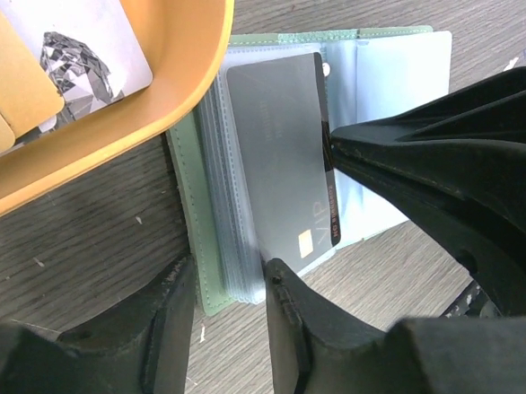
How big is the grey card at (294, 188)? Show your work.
Real span ≈ 8.4 cm
Edge pixels: (272, 60), (307, 264)
Apparent span = sqrt((307 - 272)^2 + (264 - 60)^2) = 207 px
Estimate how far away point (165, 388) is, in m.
0.09
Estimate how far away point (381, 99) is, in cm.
18.3
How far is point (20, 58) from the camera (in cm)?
9.4
